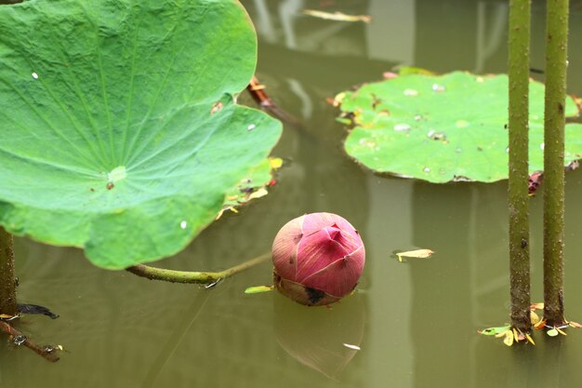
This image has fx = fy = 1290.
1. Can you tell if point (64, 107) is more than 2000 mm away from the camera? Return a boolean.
false
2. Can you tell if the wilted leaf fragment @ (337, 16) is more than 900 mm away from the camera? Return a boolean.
true
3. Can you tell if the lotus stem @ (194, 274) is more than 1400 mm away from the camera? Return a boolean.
false
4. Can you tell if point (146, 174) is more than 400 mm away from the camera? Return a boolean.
true
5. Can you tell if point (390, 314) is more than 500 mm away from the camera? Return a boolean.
true
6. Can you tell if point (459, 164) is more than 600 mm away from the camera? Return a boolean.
true
